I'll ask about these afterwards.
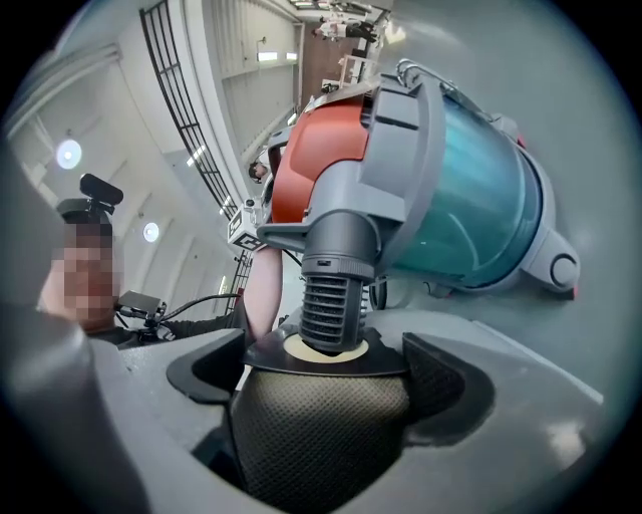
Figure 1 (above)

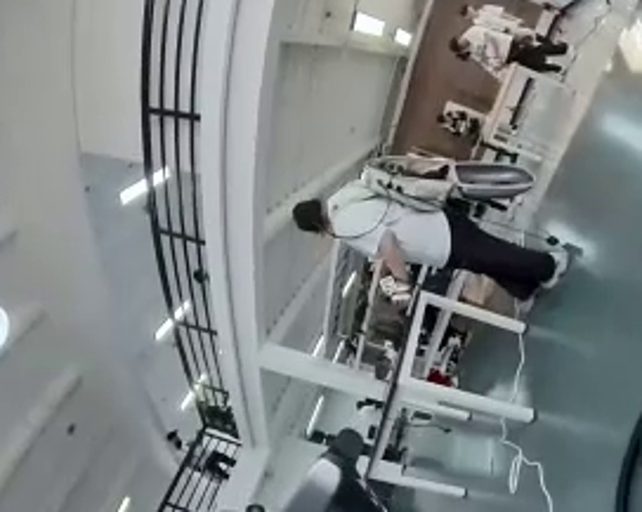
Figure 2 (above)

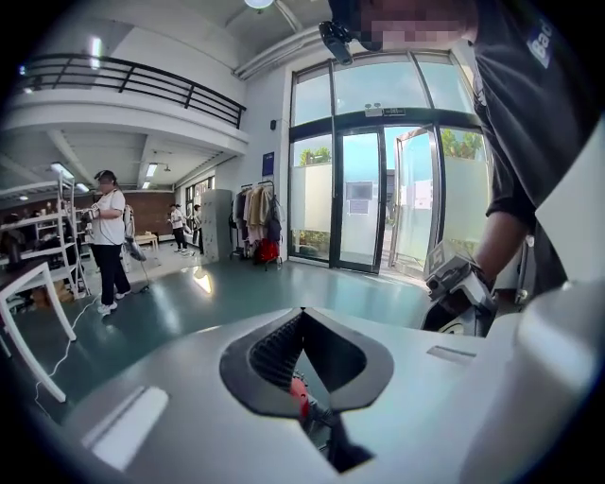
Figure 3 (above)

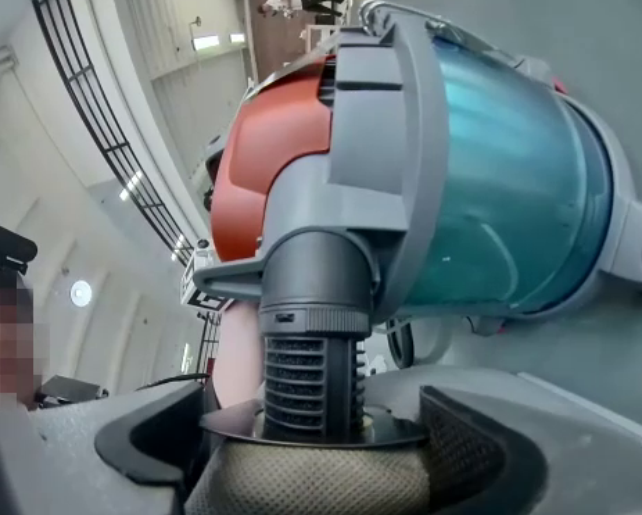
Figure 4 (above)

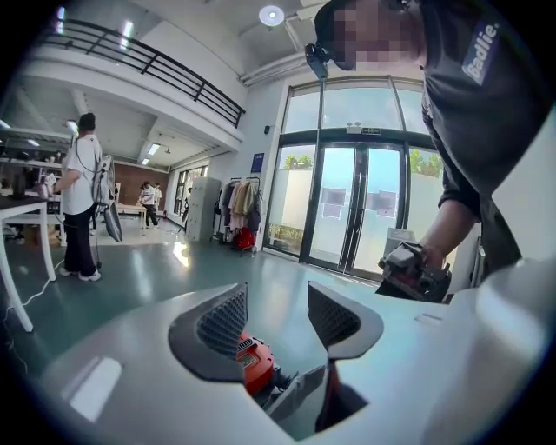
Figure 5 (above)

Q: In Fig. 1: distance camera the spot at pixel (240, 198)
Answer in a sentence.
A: Along the camera's viewing axis, the spot at pixel (240, 198) is 10.9 feet out.
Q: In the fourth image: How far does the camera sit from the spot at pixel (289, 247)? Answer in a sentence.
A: From where the picture was taken, the spot at pixel (289, 247) is about 0.3 feet away.
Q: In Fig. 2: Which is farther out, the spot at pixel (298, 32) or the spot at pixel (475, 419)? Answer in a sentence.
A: Of the spot at pixel (298, 32) and the spot at pixel (475, 419), the more remote from the camera is the spot at pixel (298, 32).
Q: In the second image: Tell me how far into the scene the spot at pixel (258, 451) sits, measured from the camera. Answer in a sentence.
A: Seen from the camera, the spot at pixel (258, 451) lies at a depth of 16.4 feet.
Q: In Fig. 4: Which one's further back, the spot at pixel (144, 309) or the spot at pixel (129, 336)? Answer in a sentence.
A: Between the spot at pixel (144, 309) and the spot at pixel (129, 336), the one lying at greater depth is the spot at pixel (144, 309).
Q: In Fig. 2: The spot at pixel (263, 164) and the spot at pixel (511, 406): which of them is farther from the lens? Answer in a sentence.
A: Of the spot at pixel (263, 164) and the spot at pixel (511, 406), the camera is farther from the spot at pixel (263, 164).
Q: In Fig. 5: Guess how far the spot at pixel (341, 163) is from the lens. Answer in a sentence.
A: The depth of the spot at pixel (341, 163) is 6.9 feet.
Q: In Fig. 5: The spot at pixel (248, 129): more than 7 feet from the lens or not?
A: Yes.
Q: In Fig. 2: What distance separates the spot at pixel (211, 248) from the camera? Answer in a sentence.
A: From where the picture was taken, the spot at pixel (211, 248) is about 11.2 feet away.
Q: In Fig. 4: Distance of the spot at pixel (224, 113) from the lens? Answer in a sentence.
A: The z-distance from the camera to the spot at pixel (224, 113) is 13.5 feet.
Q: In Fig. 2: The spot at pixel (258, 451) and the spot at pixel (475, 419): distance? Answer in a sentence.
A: The 3D distance between the spot at pixel (258, 451) and the spot at pixel (475, 419) comes to 12.5 feet.
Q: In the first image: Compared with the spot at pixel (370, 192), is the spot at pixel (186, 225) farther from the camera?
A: Yes.
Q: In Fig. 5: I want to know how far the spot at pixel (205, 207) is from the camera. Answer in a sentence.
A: From where the picture was taken, the spot at pixel (205, 207) is about 9.5 feet away.
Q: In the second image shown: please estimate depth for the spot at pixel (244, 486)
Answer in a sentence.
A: The spot at pixel (244, 486) lies at roughly 14.8 feet from the camera.
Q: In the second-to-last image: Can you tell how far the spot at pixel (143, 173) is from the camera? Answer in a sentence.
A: Looking through the camera, the spot at pixel (143, 173) is about 8.4 feet away.
